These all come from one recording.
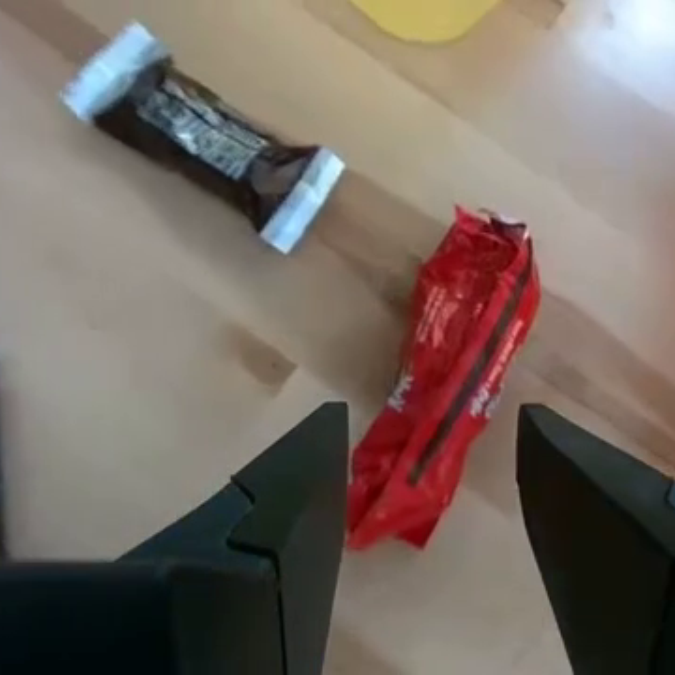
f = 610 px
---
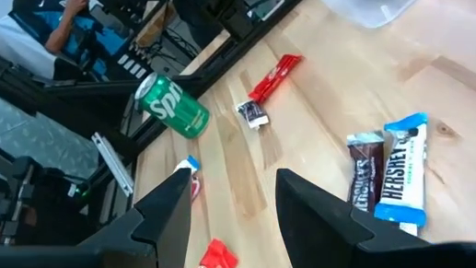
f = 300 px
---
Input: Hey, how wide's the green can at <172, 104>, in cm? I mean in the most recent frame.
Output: 6.2
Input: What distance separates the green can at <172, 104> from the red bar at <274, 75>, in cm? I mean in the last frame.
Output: 16.4
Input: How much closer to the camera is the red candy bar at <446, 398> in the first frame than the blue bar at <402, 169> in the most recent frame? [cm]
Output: 9.2
